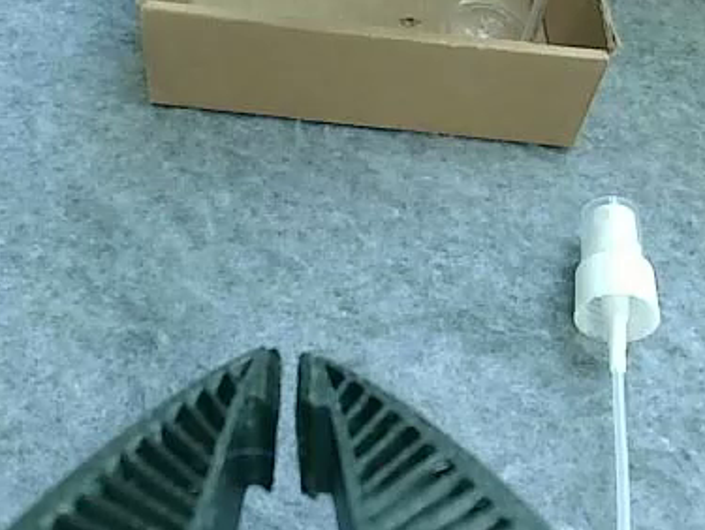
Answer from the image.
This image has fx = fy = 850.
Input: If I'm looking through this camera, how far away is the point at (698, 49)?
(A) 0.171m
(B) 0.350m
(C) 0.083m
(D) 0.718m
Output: B
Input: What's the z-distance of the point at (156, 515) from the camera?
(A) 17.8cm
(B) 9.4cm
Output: B
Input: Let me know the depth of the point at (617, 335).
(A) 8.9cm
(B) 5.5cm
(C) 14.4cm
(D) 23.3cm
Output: D
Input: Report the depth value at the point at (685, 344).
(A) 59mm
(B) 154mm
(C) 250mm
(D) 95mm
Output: C
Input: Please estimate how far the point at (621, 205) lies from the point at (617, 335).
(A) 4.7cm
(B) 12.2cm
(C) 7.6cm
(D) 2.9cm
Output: A
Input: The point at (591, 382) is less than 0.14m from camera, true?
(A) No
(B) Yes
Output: A
